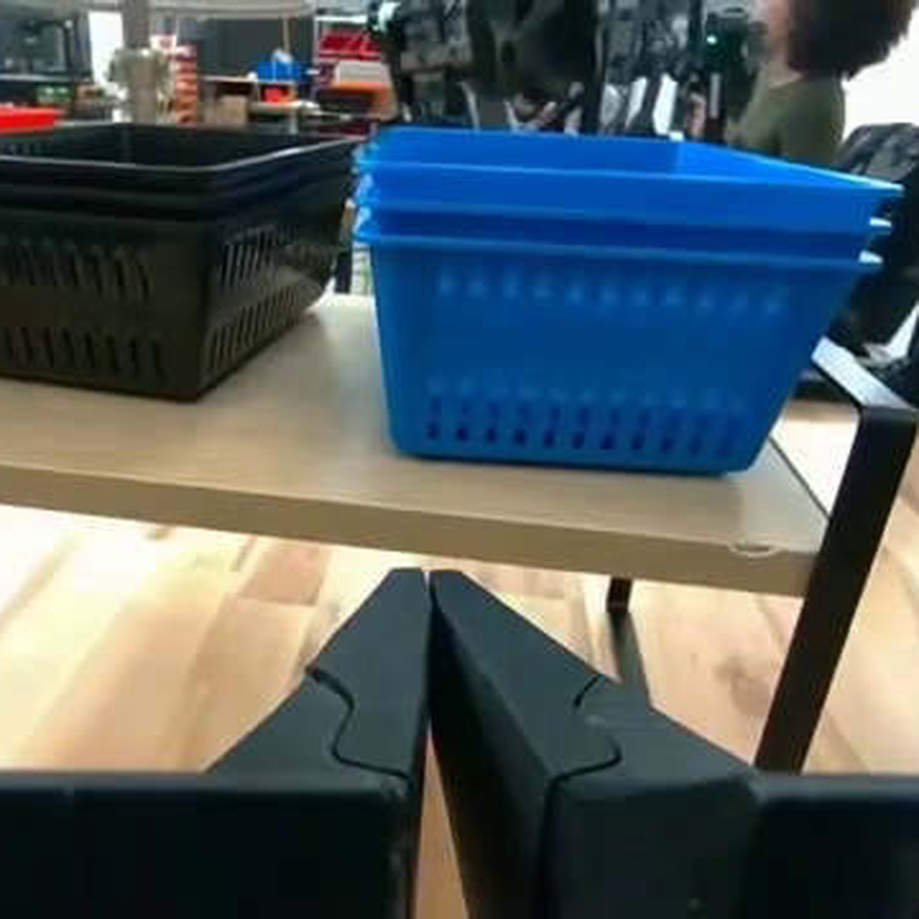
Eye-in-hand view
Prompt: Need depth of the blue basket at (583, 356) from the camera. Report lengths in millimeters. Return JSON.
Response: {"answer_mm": 195}

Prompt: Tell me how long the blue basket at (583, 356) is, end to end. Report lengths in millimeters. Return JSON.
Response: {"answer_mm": 98}

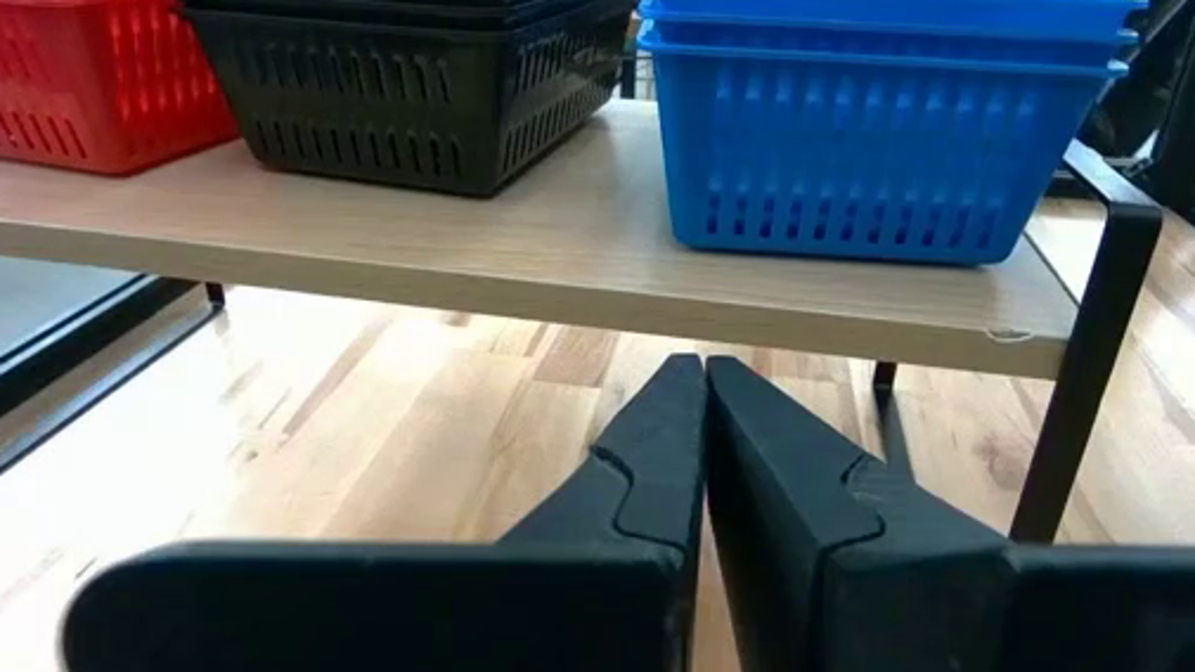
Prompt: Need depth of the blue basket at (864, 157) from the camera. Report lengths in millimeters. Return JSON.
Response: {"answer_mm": 195}

